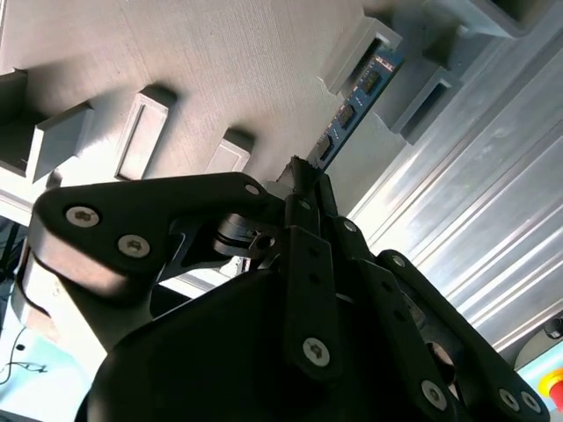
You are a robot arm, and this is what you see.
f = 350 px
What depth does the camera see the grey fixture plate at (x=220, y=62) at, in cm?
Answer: 17.2 cm.
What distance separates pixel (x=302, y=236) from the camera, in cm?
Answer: 10.1 cm.
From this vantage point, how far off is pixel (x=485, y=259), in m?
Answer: 0.239 m.
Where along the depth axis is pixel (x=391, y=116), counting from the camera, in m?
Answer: 0.173 m.
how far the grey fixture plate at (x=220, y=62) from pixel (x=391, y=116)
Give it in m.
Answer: 0.089 m.
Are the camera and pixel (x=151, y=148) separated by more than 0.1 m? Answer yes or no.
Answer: Yes.
